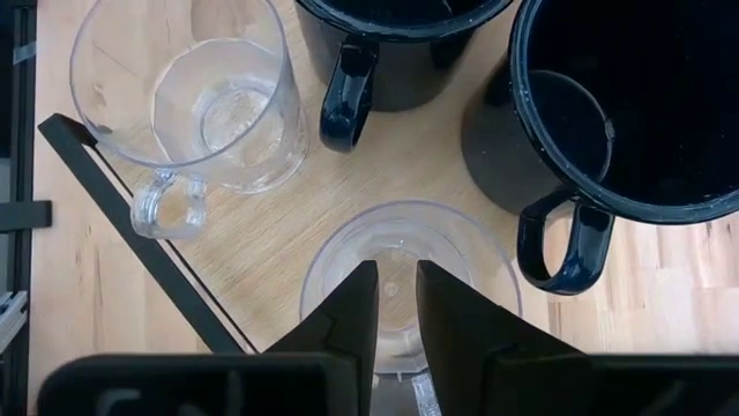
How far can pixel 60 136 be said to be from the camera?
167mm

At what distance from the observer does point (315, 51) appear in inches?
7.05

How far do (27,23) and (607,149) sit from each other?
19.92 inches

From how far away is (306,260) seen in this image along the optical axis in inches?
7.84

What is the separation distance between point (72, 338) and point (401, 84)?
1.186 feet

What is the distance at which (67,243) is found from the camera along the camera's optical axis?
0.337 m

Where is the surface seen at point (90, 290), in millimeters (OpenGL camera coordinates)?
(-248, -72, -333)

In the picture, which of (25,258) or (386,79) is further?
(25,258)

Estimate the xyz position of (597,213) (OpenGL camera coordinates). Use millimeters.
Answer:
(85, -1, -138)

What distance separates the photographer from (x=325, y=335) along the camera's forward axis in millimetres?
63

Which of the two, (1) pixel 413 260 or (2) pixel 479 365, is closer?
(2) pixel 479 365

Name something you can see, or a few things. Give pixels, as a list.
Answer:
- clear glass [404,237]

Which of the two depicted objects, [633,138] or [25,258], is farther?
[25,258]

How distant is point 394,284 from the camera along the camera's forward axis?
200 mm

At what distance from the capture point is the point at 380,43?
5.07 inches

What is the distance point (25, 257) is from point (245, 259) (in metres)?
0.278

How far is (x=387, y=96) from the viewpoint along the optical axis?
0.606ft

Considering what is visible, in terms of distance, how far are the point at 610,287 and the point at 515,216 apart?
0.211 m
